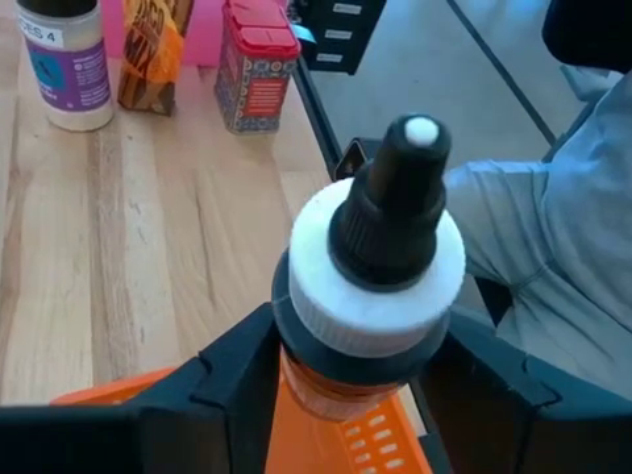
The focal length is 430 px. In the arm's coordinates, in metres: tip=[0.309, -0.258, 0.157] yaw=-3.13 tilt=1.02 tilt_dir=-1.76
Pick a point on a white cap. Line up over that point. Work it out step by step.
White cap: pixel (366, 315)
Where the gripper would land: (345, 315)
Gap right in the picture ~ -0.011 m (measured parallel to the ground, though from here the point appears right of the landing spot)
Gap up in the picture ~ -0.018 m
Picture right, in the arm's axes = (cos(yaw), sin(yaw)) = (cos(-3.13), sin(-3.13)) = (-1.000, -0.012)
Picture up, in the arm's axes = (-sin(yaw), cos(yaw)) = (0.012, -1.000)
Move = gap right * picture right + gap up * picture up = -0.011 * (-1.000, -0.012) + (-0.018) * (0.012, -1.000) = (0.011, 0.018) m
Target = tip + move = (0.309, -0.258) + (0.011, 0.018) = (0.320, -0.240) m
Distance to move = sqrt(0.011**2 + 0.018**2) = 0.021 m
Already lined up (within 0.02 m)? 0.021 >= 0.02, so no
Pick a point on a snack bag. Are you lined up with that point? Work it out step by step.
Snack bag: pixel (152, 54)
Where the gripper would land: (345, 315)
Gap right in the picture ~ -0.095 m
Gap up in the picture ~ 0.237 m
Picture right, in the arm's axes = (cos(yaw), sin(yaw)) = (cos(-3.13), sin(-3.13)) = (-1.000, -0.012)
Picture up, in the arm's axes = (-sin(yaw), cos(yaw)) = (0.012, -1.000)
Move = gap right * picture right + gap up * picture up = -0.095 * (-1.000, -0.012) + 0.237 * (0.012, -1.000) = (0.098, -0.236) m
Target = tip + move = (0.309, -0.258) + (0.098, -0.236) = (0.407, -0.494) m
Distance to move = sqrt(0.098**2 + (-0.236)**2) = 0.256 m
Lined up (within 0.02 m)? 0.256 >= 0.02, so no
